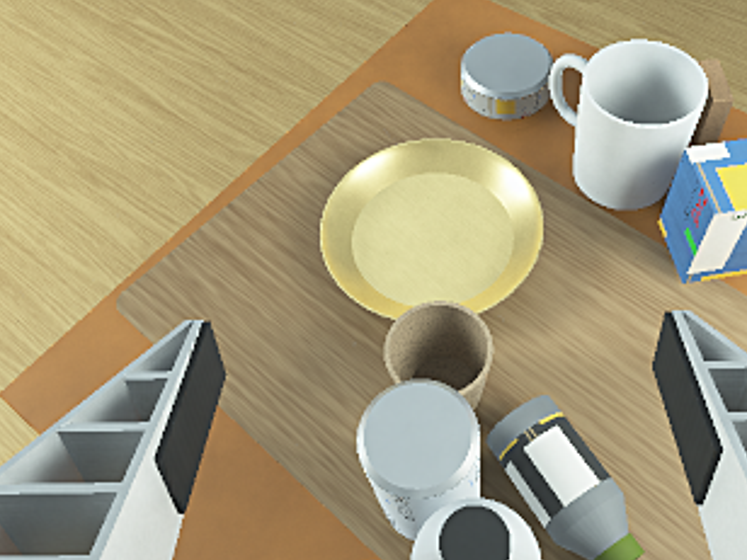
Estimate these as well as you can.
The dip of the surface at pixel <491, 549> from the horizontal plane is 0 degrees.
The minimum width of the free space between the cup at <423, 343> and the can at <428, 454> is 0.6 cm.
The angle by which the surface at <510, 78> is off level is 1 degree.
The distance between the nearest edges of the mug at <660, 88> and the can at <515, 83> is 1.9 cm.
